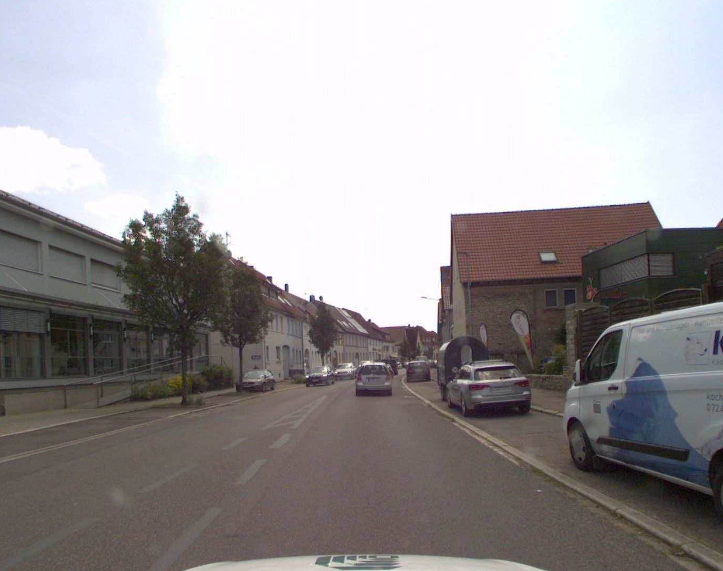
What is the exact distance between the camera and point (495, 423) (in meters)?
11.4

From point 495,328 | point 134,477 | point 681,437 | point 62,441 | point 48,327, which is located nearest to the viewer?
point 681,437

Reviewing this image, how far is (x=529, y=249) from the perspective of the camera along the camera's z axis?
39.1m

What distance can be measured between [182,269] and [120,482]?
1622 cm

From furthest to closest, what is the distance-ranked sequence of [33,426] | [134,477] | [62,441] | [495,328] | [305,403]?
[495,328] > [305,403] > [33,426] > [62,441] > [134,477]

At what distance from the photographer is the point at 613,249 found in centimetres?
2940

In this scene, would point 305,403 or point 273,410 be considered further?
point 305,403

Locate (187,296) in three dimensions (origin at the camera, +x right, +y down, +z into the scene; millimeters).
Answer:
(-7636, 512, 22285)

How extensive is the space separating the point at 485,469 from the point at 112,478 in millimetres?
5371

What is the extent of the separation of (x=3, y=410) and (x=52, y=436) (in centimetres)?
718

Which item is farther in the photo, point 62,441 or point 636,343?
point 62,441

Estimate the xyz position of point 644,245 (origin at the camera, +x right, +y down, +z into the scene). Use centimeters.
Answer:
(1426, -186, 2672)

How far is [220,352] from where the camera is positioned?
1687 inches

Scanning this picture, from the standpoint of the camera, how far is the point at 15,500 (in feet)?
20.0

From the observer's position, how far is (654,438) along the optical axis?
16.6 feet

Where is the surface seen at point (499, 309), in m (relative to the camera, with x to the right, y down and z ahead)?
(9.95, 1.86, 37.37)

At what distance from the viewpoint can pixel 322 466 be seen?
7.18 metres

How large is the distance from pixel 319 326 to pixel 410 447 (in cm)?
4617

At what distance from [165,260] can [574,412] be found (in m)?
19.2

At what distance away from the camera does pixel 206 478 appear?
262 inches

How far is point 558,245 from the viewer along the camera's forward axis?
3914 cm

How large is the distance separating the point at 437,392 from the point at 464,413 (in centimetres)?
948

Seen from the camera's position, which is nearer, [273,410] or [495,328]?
[273,410]
